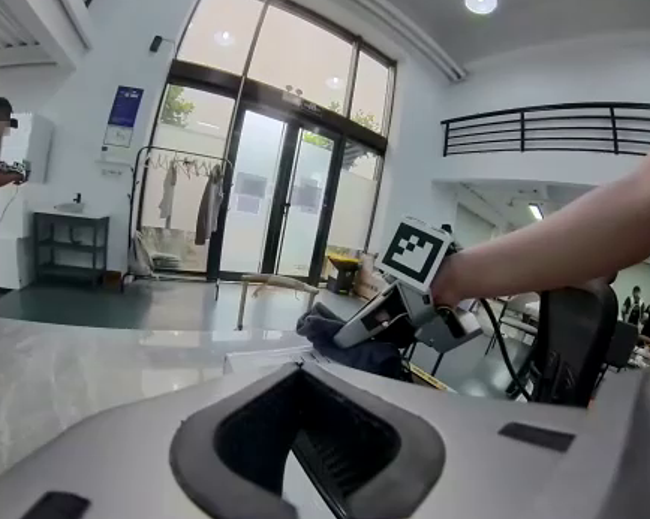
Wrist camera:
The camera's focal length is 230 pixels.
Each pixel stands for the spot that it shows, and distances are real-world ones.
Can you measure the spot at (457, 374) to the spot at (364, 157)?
3.22 m

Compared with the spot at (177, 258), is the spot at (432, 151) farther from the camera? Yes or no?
yes

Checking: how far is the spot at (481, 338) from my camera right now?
2.78 m

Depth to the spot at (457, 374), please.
1.82 m

